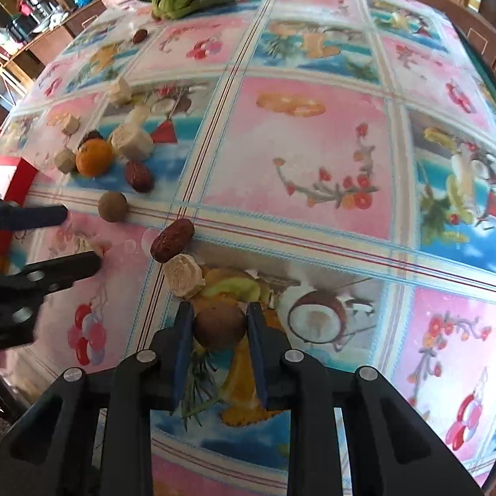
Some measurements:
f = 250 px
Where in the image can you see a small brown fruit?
[219, 326]
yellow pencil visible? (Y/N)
N
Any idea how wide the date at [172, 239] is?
~17 millimetres
